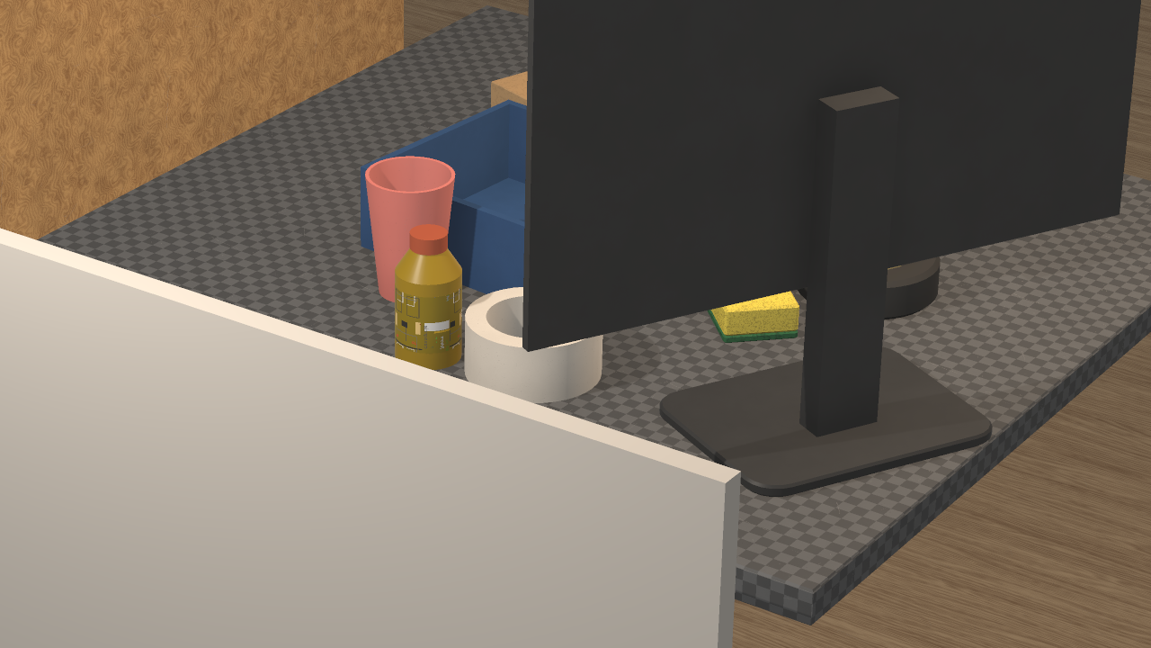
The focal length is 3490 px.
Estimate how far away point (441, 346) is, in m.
2.765
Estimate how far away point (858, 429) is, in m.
2.678
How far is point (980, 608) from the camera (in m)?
3.950
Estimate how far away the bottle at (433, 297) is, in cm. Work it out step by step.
Actual size ≈ 5.2 cm
Edges: (395, 297), (461, 297)
Apparent size = 461 - 395 = 66 px
Depth = focal length × actual size / apparent size = 3490 × 5.2 / 66 = 275.0 cm
